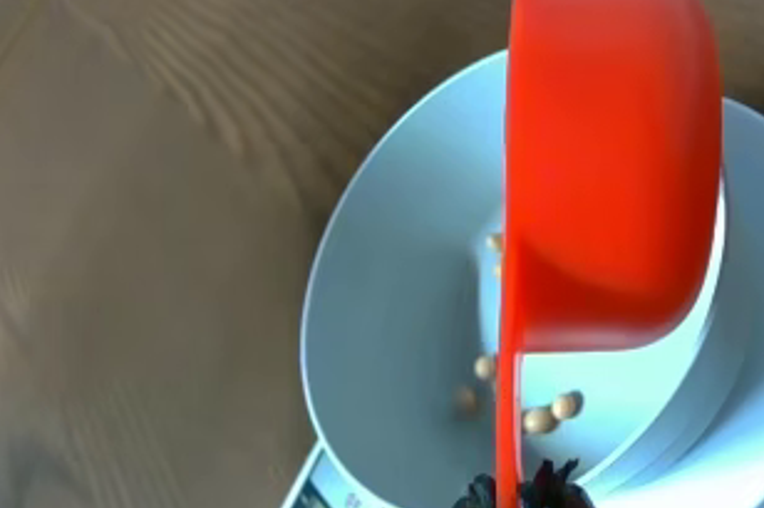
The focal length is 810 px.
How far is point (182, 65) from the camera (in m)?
0.532
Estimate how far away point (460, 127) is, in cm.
22.4
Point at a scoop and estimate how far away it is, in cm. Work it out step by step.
Location: (613, 73)
Endpoints: (504, 247), (707, 253)
Span in the image = √((707 - 504)² + (253 - 247)²) = 203 px
Physical span ≈ 2.7 cm
Distance = focal length × physical span / span in the image = 810 × 2.7 / 203 = 10.8 cm
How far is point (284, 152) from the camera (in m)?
0.416
